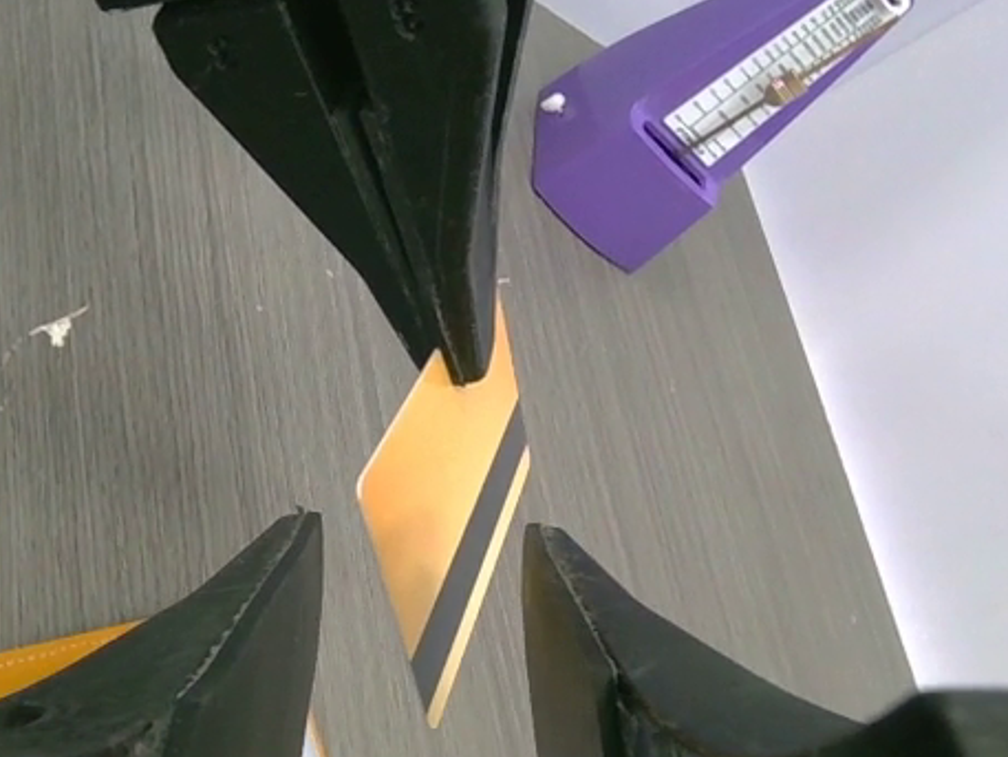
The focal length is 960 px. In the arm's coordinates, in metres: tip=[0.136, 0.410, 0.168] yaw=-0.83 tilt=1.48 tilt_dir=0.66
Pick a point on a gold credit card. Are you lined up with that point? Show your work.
Gold credit card: pixel (448, 466)
Where the gripper would land, going straight down: (399, 545)
Error right in the image ≈ 0.017 m
Error up in the image ≈ 0.024 m
Image right, in the arm's axes = (cos(yaw), sin(yaw)) = (cos(-0.83), sin(-0.83)) = (0.675, -0.738)
Image up, in the arm's axes = (-sin(yaw), cos(yaw)) = (0.738, 0.675)
Move = error right * image right + error up * image up = 0.017 * (0.675, -0.738) + 0.024 * (0.738, 0.675) = (0.029, 0.004) m
Goal = tip + move = (0.136, 0.410) + (0.029, 0.004) = (0.165, 0.414) m
Length of the move = sqrt(0.029^2 + 0.004^2) = 0.029 m
Lined up (within 0.02 m)? 0.029 >= 0.02, so no
